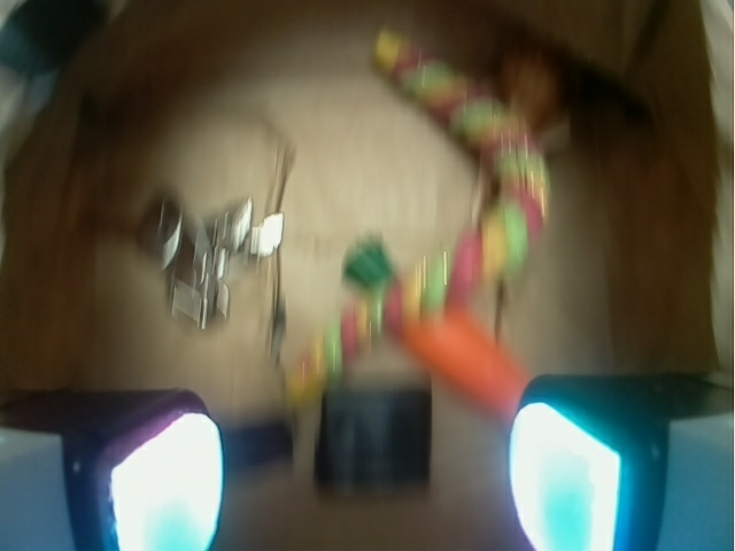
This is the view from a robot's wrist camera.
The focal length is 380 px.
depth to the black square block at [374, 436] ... 0.163 metres.
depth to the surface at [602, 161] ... 0.164 metres.
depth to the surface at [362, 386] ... 0.163 metres.
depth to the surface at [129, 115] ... 0.177 metres.
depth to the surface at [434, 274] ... 0.146 metres.
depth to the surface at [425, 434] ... 0.163 metres.
